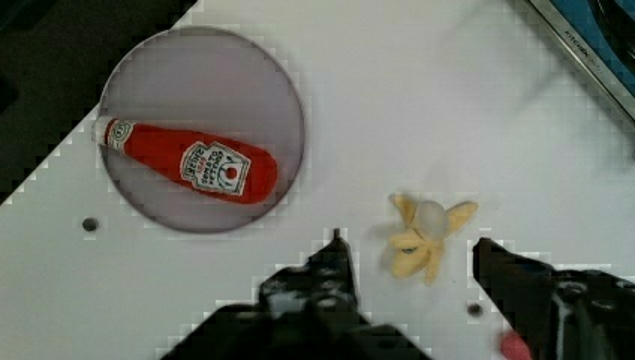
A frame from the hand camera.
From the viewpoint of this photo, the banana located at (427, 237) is five hundred eighty-one millimetres away.
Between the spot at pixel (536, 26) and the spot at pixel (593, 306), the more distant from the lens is the spot at pixel (536, 26).
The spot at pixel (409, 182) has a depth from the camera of five hundred eighty-eight millimetres.
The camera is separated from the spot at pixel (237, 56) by five hundred seventy-two millimetres.
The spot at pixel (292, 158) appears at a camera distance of five hundred seventy-four millimetres.
